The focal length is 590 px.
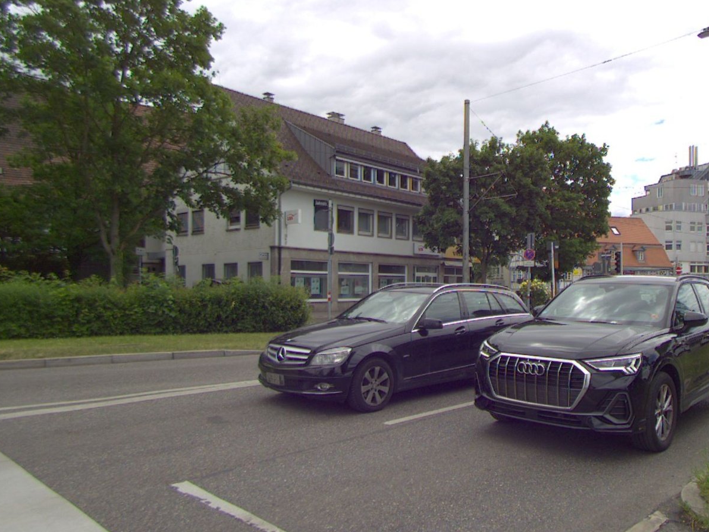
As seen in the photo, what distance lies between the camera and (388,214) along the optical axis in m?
36.1

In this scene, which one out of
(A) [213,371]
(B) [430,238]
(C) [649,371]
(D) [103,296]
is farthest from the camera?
(B) [430,238]

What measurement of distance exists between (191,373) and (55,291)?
26.6 feet

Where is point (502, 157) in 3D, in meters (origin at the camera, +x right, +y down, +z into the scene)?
(8.51, -5.98, 32.88)

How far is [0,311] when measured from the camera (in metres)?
14.9

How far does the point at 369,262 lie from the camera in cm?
3494

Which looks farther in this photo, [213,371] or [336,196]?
[336,196]

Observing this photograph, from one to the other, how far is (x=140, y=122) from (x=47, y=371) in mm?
18290

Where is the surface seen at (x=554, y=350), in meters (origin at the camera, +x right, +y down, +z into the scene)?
(1.77, 0.73, 5.02)

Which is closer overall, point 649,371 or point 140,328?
point 649,371

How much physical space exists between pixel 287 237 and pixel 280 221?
880mm

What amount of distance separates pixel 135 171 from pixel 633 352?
25.5m

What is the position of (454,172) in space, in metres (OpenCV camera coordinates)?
(5.42, -4.80, 31.07)

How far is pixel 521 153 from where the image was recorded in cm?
3172

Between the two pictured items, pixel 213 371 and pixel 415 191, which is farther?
pixel 415 191

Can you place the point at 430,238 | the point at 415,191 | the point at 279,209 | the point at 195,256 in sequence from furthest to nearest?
the point at 415,191 → the point at 195,256 → the point at 430,238 → the point at 279,209

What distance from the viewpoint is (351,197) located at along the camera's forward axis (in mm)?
33803

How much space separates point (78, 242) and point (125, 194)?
25.0ft

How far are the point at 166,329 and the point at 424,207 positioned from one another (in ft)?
64.5

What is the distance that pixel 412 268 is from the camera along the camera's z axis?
37.8 m

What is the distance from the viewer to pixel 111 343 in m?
11.4

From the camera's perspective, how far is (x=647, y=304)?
21.2ft

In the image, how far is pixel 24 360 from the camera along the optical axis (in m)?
10.2
